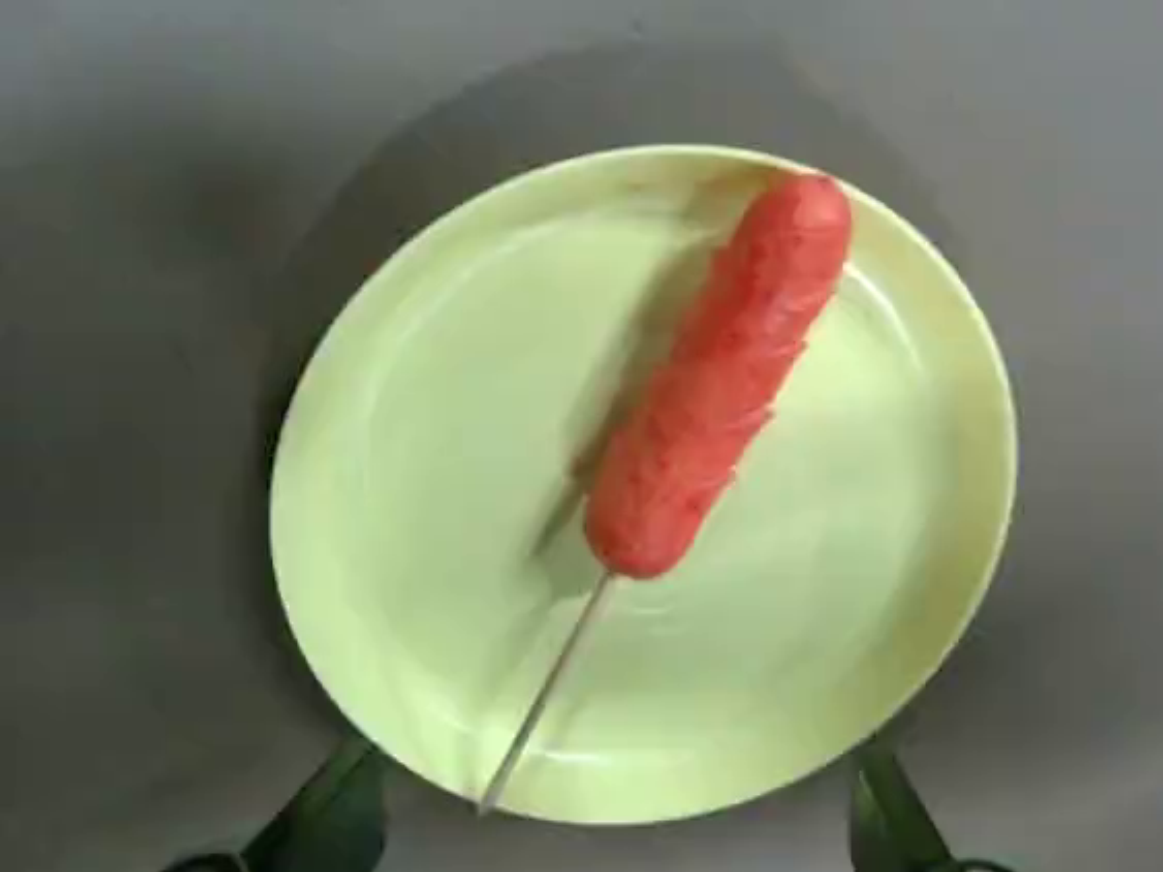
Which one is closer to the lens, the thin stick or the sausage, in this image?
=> The sausage
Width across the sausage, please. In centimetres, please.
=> 2.4 cm
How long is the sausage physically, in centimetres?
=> 9.5 cm
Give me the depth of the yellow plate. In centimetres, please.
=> 19.3 cm
